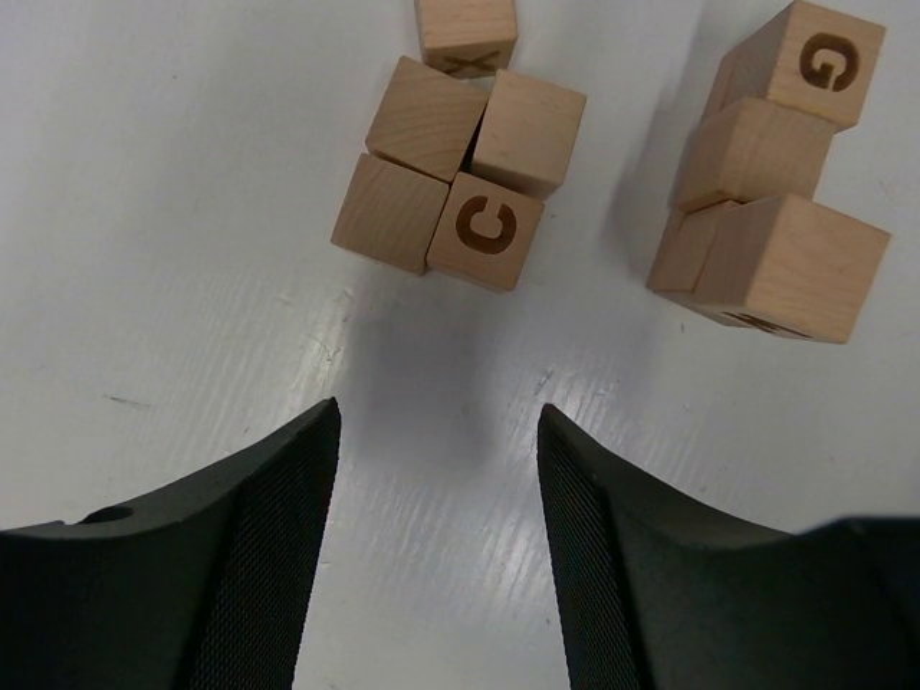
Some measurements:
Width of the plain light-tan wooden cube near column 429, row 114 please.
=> 3.1 cm, roughly.
